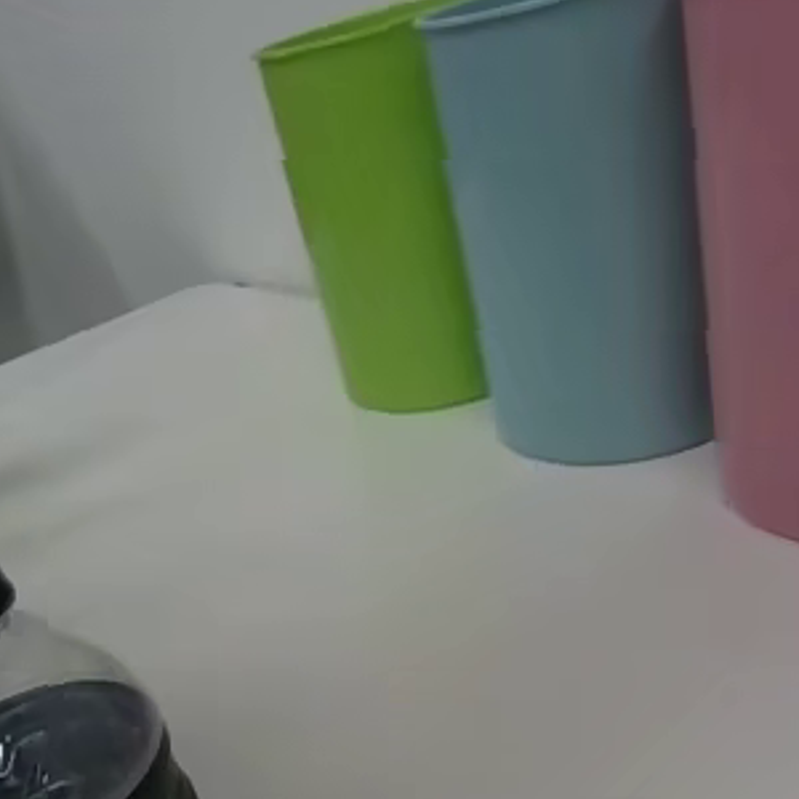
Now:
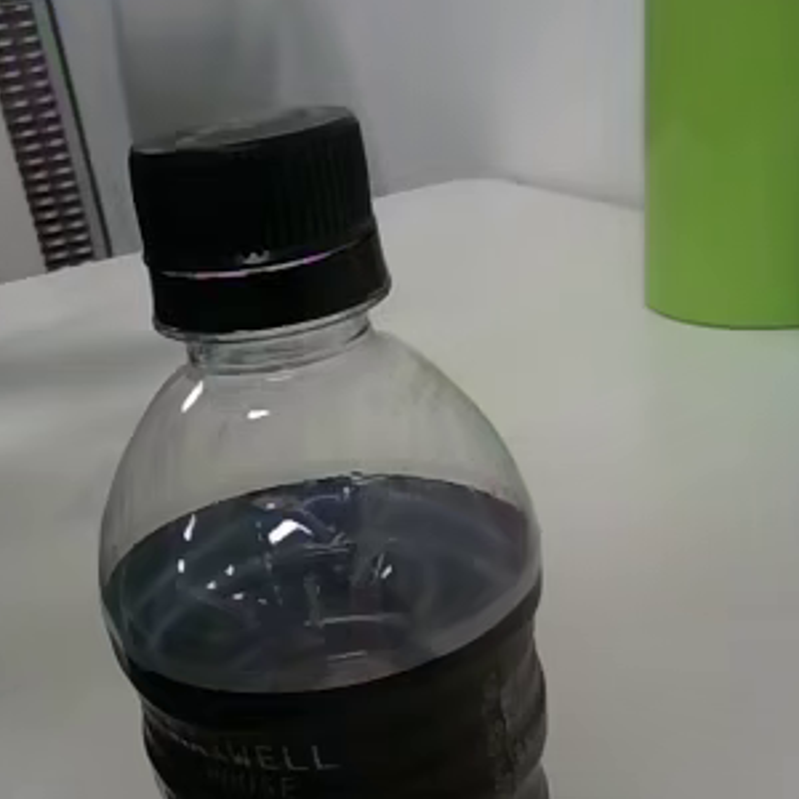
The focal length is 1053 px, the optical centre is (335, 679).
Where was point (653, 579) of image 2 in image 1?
[356, 658]
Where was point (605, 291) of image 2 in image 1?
[314, 389]
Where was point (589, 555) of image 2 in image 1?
[307, 646]
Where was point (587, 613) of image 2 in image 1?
[306, 699]
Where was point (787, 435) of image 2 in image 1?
[457, 507]
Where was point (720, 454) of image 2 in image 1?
[406, 534]
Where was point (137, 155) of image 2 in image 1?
out of view
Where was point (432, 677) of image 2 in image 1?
out of view
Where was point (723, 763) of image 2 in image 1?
out of view
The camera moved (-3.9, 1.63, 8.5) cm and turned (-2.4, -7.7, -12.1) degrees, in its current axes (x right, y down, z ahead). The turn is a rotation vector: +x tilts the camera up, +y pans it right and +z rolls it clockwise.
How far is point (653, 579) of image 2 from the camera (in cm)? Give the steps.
In image 1: (356, 658)
Lens distortion: small
Corrected for the turn = (356, 658) rotated by (2.4, 7.7, 12.1) degrees = (507, 634)
Disparity in x = 507 - 653 = -146 px
Pixels from centre = 507 - 335 = 172 px
Depth = (focal length * move right - pixels from centre * move ahead) / disparity = (1053 * (-3.9) - 172 * 8.5) / (-146) = (-4106.7 - 1462) / (-146) = -5568.7 / (-146) = 38.1 cm
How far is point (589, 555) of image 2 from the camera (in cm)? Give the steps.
In image 1: (307, 646)
Lens distortion: small
Corrected for the turn = (307, 646) rotated by (2.4, 7.7, 12.1) degrees = (460, 612)
Disparity in x = 460 - 589 = -129 px
Pixels from centre = 460 - 335 = 125 px
Depth = (focal length * move right - pixels from centre * move ahead) / disparity = (1053 * (-3.9) - 125 * 8.5) / (-129) = (-4106.7 - 1062.5) / (-129) = -5169.2 / (-129) = 40.1 cm
